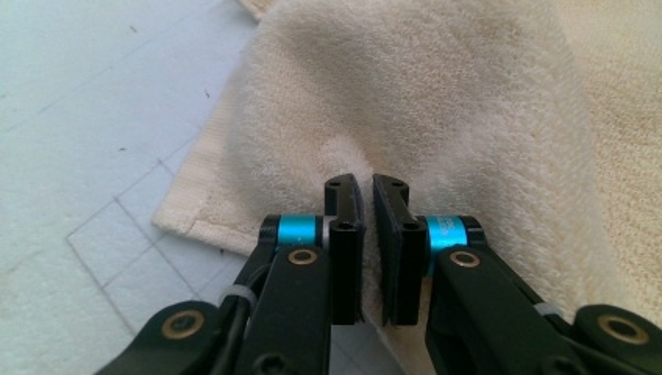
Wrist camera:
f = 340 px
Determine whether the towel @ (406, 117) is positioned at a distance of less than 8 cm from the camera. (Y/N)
N

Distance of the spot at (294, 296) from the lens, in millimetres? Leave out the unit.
61

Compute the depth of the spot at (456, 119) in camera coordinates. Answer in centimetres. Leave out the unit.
9.7

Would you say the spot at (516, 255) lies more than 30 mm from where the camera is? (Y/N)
Y

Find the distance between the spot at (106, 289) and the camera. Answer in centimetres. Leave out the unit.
10.7

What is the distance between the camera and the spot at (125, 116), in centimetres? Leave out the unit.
13.6

